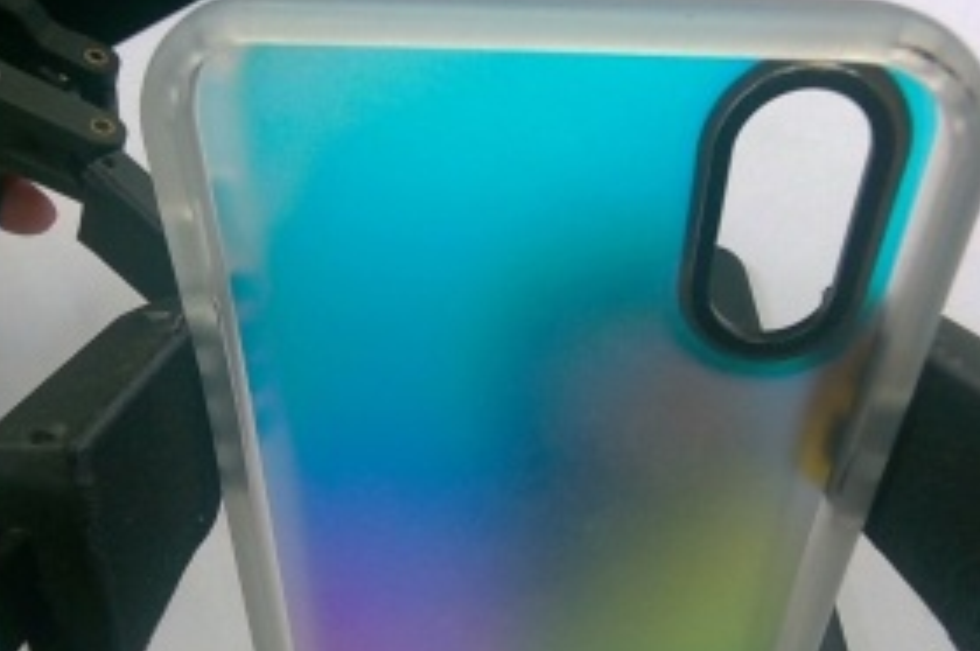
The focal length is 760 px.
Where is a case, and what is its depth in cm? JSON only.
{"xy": [551, 463], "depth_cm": 8.9}
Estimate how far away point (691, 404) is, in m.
0.084
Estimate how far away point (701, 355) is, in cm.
8.2
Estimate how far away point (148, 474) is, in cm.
8.0
